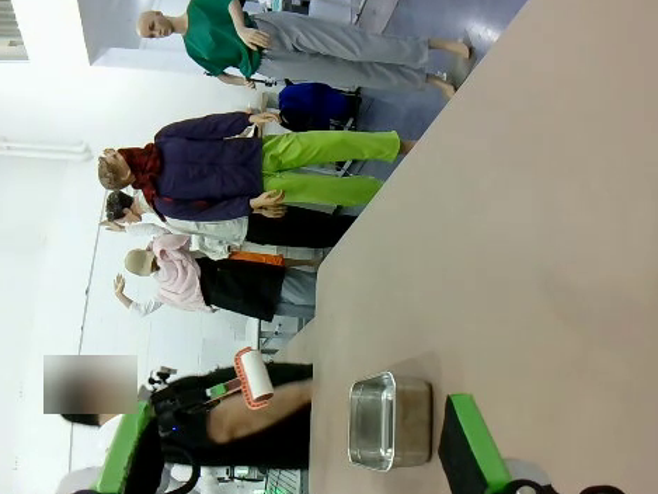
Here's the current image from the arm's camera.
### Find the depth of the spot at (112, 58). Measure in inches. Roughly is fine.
It's 156 in away.

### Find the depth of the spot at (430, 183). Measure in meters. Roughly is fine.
Roughly 0.72 m.

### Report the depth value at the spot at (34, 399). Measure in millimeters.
4002 mm.

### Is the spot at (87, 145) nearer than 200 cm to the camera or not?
No

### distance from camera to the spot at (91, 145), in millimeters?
It's 4792 mm away.

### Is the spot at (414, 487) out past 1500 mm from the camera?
No

